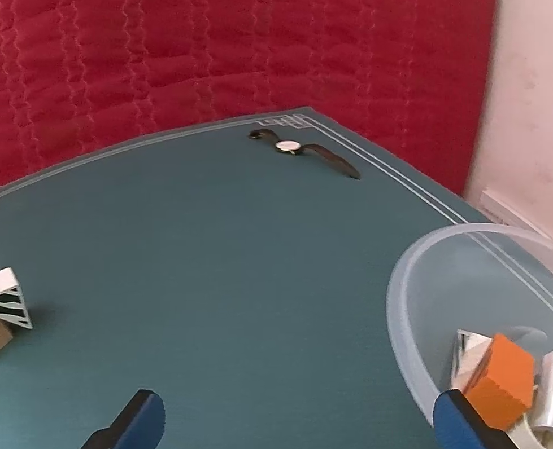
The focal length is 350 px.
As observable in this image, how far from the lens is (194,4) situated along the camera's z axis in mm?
458

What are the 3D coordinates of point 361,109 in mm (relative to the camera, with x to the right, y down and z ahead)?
(161, -232, 651)

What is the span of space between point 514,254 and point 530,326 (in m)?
0.068

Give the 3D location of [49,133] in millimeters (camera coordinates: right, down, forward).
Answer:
(-355, -162, 461)

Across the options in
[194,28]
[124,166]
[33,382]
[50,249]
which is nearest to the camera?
[33,382]

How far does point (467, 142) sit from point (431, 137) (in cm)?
14.6

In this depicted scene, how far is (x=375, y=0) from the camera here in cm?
54.2

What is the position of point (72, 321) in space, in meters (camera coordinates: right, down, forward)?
(-0.149, 0.062, 0.216)

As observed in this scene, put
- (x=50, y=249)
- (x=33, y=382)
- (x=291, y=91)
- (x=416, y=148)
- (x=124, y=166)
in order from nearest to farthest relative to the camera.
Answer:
(x=33, y=382) → (x=50, y=249) → (x=124, y=166) → (x=291, y=91) → (x=416, y=148)

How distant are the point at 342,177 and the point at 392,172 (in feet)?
0.220

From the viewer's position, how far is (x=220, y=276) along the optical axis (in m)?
0.251

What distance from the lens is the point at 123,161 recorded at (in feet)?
1.457

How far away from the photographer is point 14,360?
18.5cm

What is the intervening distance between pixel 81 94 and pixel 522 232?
588 millimetres

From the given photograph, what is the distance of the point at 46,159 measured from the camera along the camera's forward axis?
0.473m

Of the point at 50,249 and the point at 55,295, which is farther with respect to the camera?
the point at 50,249

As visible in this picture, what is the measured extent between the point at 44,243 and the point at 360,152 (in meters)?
0.381

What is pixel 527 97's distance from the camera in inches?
25.57

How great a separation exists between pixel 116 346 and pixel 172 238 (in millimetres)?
114

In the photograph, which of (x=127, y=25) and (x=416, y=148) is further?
(x=416, y=148)

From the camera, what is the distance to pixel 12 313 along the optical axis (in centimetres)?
19.2

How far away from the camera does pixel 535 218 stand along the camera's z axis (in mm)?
701

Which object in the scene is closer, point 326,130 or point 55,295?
point 55,295
